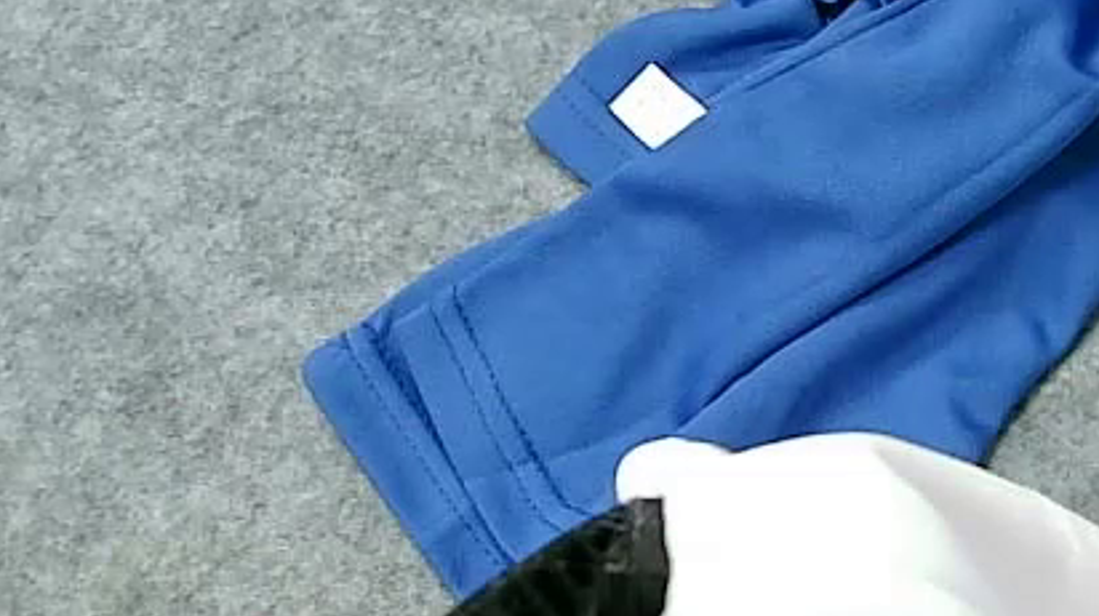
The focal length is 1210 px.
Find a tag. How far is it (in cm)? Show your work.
Position in the image: (654, 108)
Edge pixels: (632, 133), (679, 86)
Size in pixels = sqrt((679 - 632)^2 + (133 - 86)^2) = 66 px
Real size: about 1.7 cm
Depth = focal length * real size / size in pixels = 1210 * 1.7 / 66 = 31.2 cm
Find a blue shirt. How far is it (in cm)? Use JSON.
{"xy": [977, 137], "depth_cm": 26.0}
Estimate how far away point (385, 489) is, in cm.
27.3
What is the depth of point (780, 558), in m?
0.121
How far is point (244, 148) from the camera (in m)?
0.338
